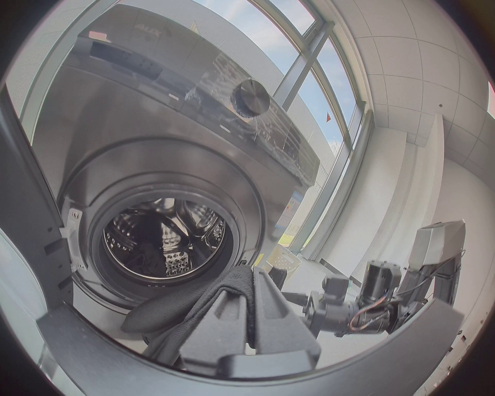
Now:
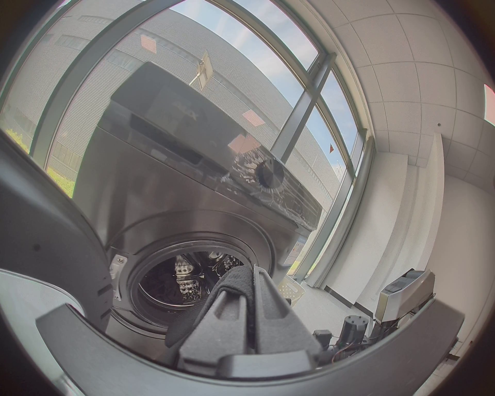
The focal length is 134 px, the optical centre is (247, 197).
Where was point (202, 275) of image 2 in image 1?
[190, 246]
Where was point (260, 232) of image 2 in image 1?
[243, 177]
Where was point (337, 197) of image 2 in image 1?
[332, 171]
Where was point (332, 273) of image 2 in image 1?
[327, 246]
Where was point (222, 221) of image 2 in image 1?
[191, 156]
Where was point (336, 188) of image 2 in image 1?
[331, 162]
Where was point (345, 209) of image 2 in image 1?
[340, 182]
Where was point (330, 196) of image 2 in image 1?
[325, 170]
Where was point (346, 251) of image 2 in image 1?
[341, 225]
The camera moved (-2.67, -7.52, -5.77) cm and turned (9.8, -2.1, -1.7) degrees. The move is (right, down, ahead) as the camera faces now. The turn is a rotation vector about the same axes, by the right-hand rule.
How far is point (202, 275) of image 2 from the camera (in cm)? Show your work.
In image 1: (190, 246)
Lens distortion: too large to triangulate
Depth ≈ 58.7 cm
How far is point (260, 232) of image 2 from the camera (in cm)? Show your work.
In image 1: (243, 177)
Lens distortion: small
Corrected for the turn = (243, 177) rotated by (-9.8, 2.1, 1.7) degrees = (248, 200)
Parallax in y = 200 − 232 = -32 px
Pixels from centre = 200 − 197 = 3 px
Depth = (focal length × move down − pixels from centre × move ahead) ÷ parallax = (134 × (-7.52) − 3 × (-5.77)) ÷ (-32) = (-1007.68 − (-17.31)) ÷ (-32) = -990.37 ÷ (-32) = 30.9 cm
